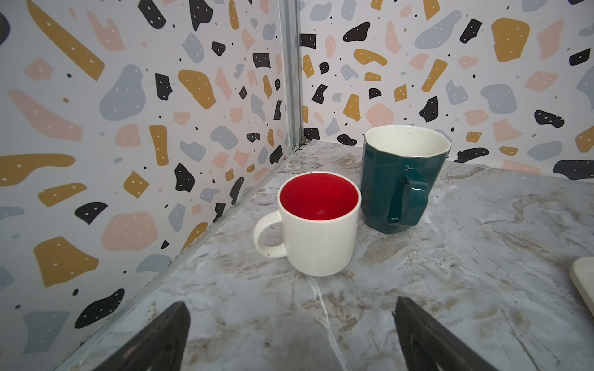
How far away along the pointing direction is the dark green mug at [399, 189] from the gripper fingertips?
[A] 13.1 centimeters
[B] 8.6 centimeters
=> A
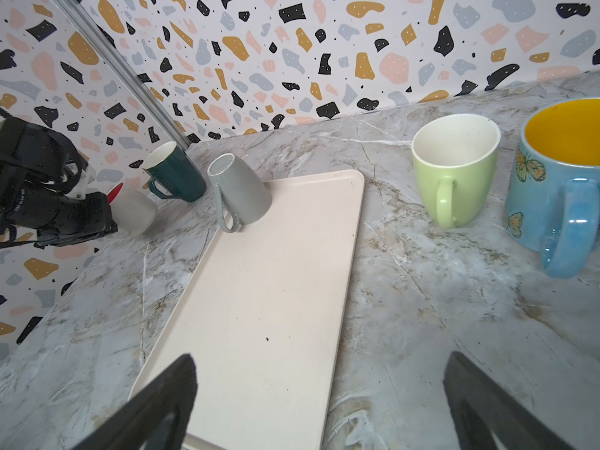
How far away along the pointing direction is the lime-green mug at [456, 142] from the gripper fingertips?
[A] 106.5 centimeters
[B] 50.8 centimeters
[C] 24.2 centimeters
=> C
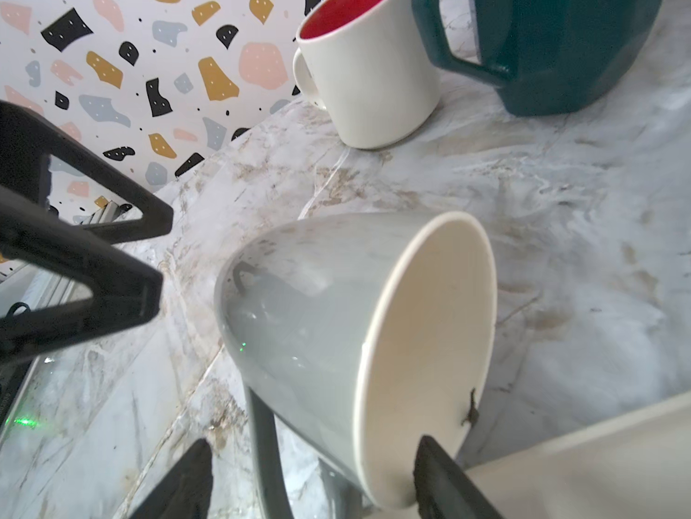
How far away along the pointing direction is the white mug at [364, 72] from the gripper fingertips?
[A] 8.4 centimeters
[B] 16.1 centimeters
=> B
